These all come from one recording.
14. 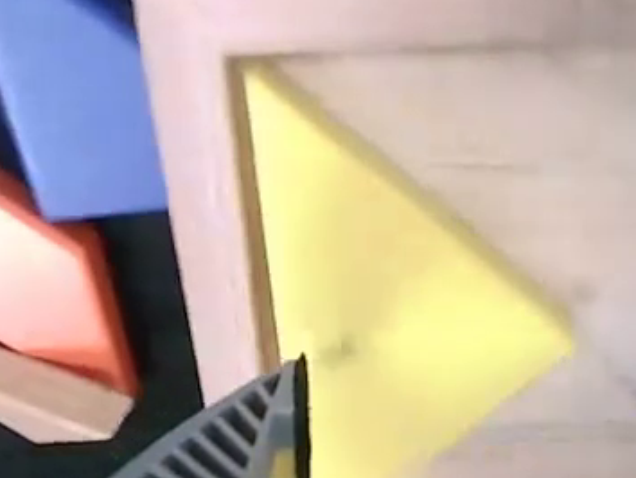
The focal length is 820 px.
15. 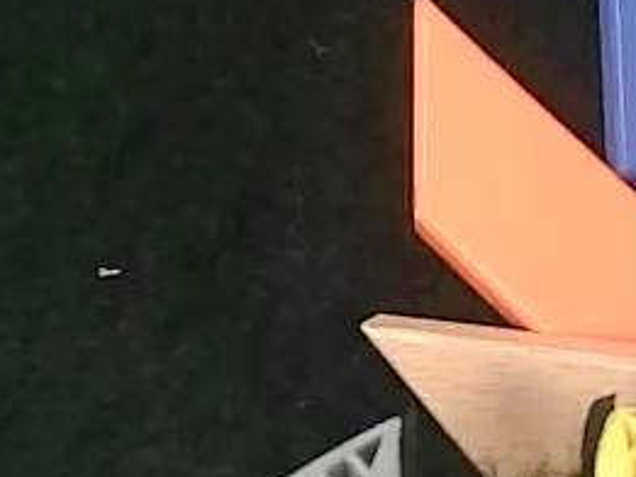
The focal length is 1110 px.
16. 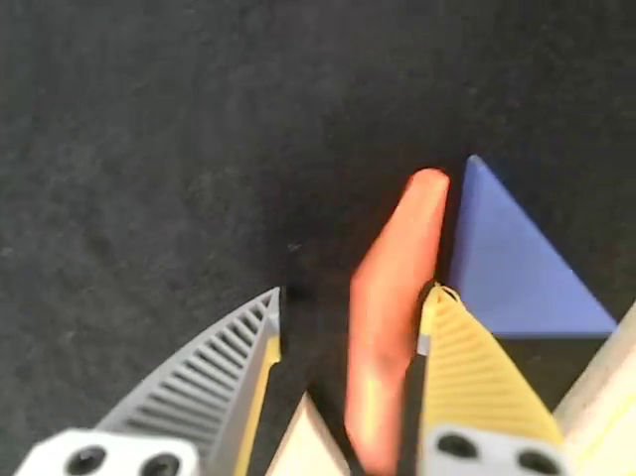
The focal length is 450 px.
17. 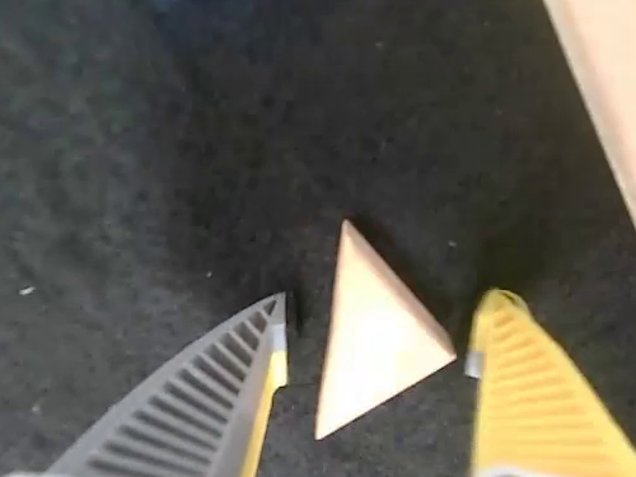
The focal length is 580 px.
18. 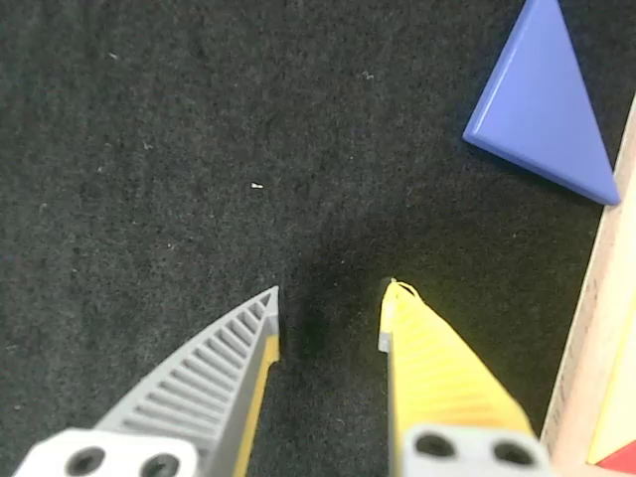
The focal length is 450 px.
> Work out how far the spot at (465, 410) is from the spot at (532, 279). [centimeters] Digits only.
6.4
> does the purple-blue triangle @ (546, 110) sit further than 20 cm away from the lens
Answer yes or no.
No
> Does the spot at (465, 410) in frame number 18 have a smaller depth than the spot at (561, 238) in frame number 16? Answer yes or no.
Yes
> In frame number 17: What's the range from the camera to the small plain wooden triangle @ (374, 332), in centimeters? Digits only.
10.9
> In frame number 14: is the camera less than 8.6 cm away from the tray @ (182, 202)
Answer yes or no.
No
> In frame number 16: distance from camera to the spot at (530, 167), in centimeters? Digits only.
10.0
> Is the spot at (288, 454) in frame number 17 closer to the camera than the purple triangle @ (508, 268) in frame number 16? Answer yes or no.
No
